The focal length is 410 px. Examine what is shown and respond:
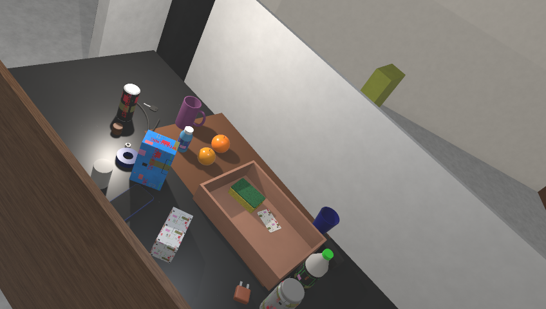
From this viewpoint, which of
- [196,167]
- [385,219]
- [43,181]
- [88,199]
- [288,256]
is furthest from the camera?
[385,219]

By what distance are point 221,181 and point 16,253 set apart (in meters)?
0.696

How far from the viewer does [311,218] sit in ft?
4.951

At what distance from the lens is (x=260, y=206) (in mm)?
1430

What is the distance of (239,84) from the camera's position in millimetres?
1917

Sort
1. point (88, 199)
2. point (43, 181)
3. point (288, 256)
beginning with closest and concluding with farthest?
point (88, 199), point (43, 181), point (288, 256)

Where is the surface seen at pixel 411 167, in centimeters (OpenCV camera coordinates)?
(51.5, 4.9, 151.2)

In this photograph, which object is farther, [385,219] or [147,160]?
[385,219]

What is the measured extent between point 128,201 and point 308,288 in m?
0.595

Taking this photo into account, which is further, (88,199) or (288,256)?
(288,256)

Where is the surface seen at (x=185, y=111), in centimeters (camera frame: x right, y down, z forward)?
(-31.5, -15.5, 147.2)

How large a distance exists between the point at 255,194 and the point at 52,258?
0.636 meters

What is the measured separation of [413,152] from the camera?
1.489m

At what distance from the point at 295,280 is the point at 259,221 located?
31.9cm

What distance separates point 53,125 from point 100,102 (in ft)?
0.655

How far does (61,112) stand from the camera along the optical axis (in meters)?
1.327

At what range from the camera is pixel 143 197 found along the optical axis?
123.5 cm

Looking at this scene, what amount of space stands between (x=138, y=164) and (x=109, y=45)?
148.6 centimetres

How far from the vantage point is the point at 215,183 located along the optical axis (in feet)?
4.425

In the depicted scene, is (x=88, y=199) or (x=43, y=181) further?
(x=43, y=181)

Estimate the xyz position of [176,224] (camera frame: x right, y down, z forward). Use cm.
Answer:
(-27.1, 19.7, 114.1)

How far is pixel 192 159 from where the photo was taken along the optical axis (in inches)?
56.79

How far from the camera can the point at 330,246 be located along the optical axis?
4.572 ft
